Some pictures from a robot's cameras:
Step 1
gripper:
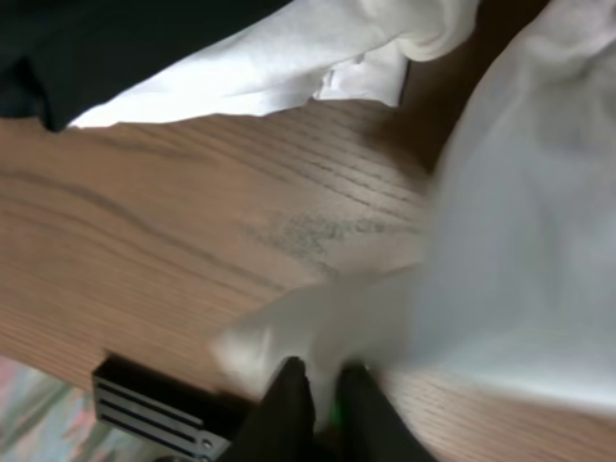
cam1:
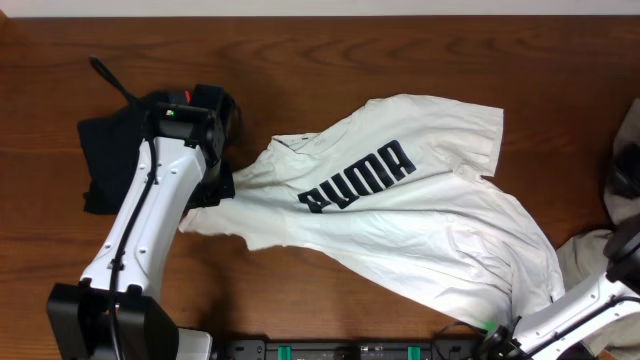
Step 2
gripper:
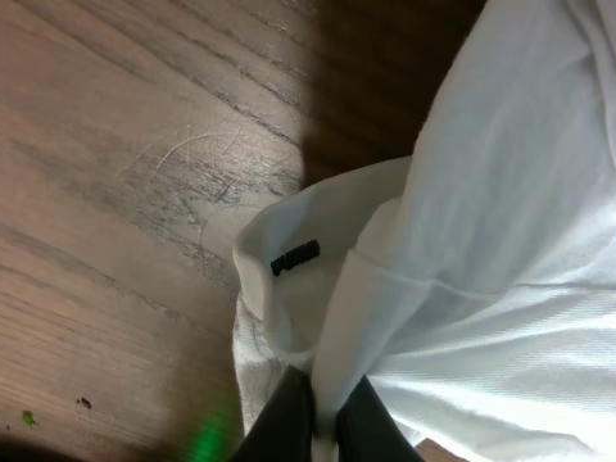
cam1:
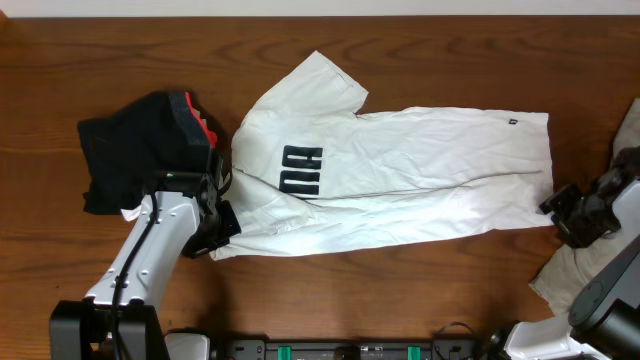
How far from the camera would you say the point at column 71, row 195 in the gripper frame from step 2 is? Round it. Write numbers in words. Five inches
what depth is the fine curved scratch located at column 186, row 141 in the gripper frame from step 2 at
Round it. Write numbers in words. Five inches
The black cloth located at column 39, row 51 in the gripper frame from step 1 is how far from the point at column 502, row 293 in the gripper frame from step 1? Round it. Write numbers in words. Nine inches
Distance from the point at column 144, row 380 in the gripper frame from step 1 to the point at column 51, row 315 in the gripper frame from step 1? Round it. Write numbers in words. Four inches
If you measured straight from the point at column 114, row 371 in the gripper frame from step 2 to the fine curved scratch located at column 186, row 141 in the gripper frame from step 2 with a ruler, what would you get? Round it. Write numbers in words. Four inches
